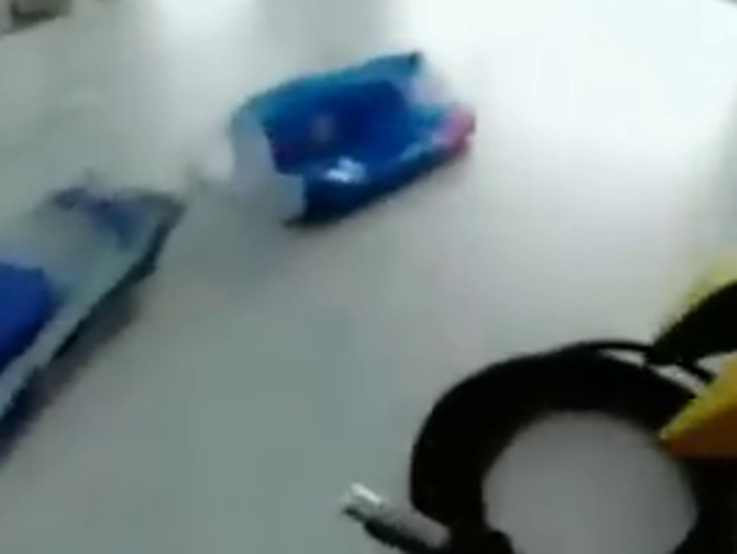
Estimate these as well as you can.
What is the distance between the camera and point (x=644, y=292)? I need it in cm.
About 22.0 cm from the camera.
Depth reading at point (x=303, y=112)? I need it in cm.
Somewhere near 27.6 cm.
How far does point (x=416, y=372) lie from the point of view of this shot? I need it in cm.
About 18.7 cm from the camera.
